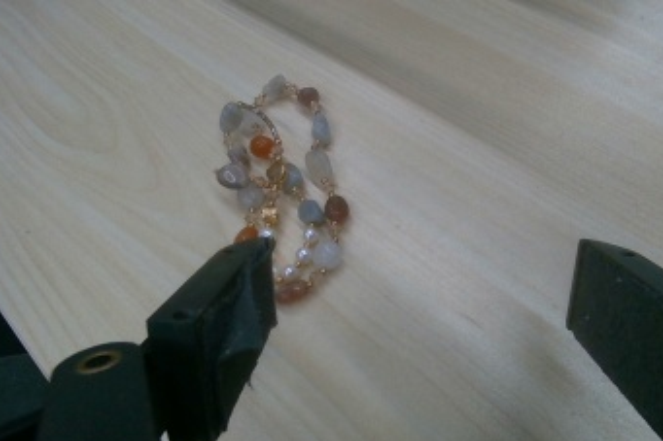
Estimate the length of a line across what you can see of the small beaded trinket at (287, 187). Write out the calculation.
Real size ≈ 3.4 cm
Opposite edges: (239, 201), (333, 175)
Size in pixels = √((333 - 239)² + (201 - 175)²) = 98 px
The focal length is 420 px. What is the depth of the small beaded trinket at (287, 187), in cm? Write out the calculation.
Distance = focal length × real size / size in pixels = 420 × 3.4 / 98 = 14.6 cm
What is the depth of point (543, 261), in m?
0.128
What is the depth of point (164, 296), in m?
0.136
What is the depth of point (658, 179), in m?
0.136
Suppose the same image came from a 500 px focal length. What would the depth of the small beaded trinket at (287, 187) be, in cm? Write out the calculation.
Distance = focal length × real size / size in pixels = 500 × 3.4 / 98 = 17.3 cm
